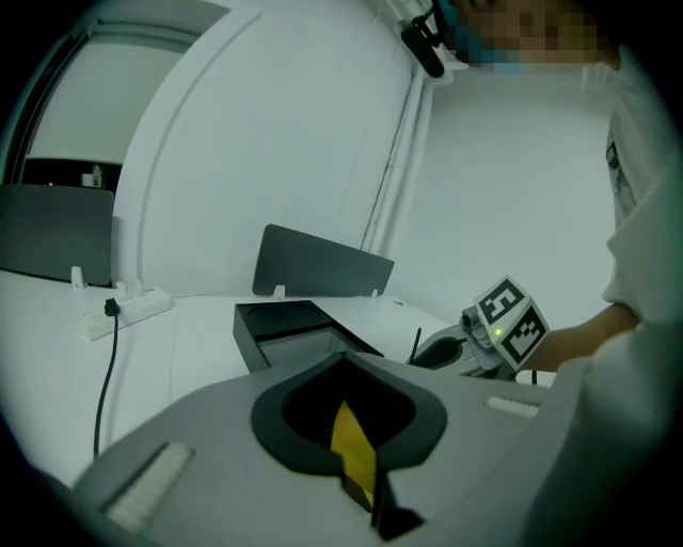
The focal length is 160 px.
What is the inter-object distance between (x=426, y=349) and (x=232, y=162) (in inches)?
27.00

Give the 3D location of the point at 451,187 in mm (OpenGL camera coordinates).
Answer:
(772, 600, -929)

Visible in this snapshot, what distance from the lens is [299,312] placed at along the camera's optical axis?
1.196 feet

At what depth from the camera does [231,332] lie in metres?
0.308

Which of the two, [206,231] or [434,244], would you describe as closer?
[206,231]

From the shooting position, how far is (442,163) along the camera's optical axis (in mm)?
964

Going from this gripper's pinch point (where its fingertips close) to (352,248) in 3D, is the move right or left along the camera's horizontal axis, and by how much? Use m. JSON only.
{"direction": "right", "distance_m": 0.039}

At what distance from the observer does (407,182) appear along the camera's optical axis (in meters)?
0.996

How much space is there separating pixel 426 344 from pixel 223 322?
1.419ft

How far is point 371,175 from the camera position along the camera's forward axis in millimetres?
814

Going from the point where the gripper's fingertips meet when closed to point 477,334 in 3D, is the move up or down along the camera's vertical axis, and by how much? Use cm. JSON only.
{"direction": "down", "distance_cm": 2.5}

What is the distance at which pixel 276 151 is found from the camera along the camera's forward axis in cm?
47.0

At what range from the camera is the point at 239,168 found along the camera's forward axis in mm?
413

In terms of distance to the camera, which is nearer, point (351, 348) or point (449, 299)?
point (351, 348)

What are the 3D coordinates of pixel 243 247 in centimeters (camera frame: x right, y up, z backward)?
(-34.3, 8.8, -50.8)

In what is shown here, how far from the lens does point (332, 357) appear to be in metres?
0.100

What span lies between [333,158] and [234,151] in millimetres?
410

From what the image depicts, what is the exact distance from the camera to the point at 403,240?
1.158 metres

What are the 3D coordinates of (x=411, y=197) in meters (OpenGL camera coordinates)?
(0.479, 0.523, -1.006)

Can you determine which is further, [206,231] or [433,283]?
[433,283]

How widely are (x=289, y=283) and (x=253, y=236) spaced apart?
0.698 feet

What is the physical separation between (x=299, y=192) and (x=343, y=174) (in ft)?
0.823

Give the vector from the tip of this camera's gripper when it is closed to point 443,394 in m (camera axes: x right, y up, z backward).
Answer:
(0.030, 0.008, 0.064)

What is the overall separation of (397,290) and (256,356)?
3.639 feet

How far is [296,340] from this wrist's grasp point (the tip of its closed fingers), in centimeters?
21.1

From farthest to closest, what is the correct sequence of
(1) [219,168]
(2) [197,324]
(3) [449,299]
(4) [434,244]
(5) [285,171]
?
(4) [434,244], (3) [449,299], (5) [285,171], (1) [219,168], (2) [197,324]

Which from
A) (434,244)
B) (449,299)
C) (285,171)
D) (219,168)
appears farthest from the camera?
(434,244)
